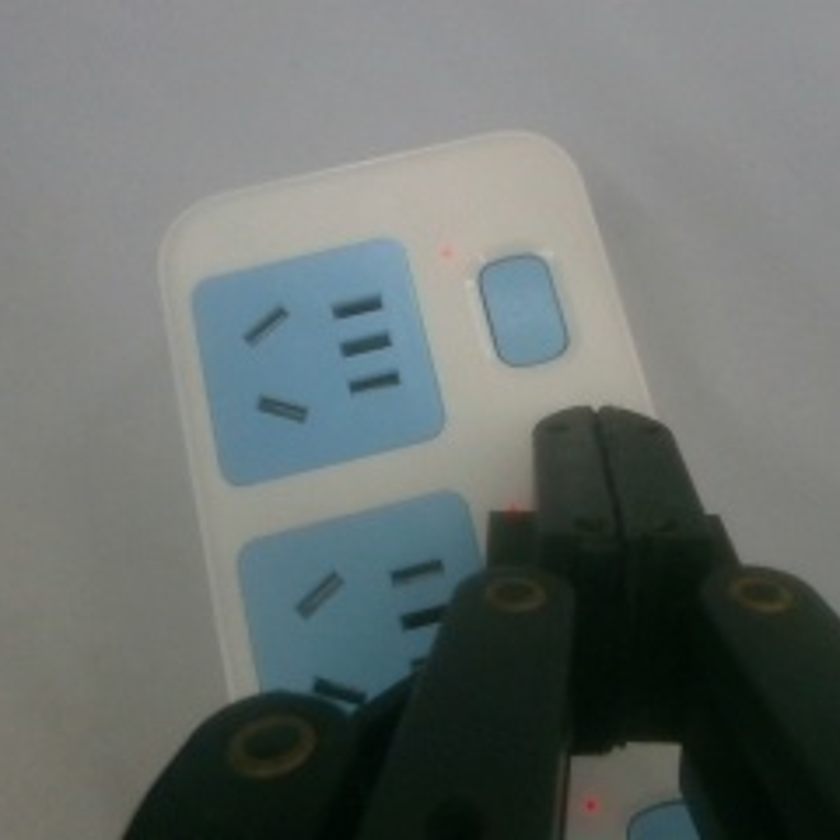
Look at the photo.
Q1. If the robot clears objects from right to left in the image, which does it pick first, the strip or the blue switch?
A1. the blue switch

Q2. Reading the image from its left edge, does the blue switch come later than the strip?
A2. yes

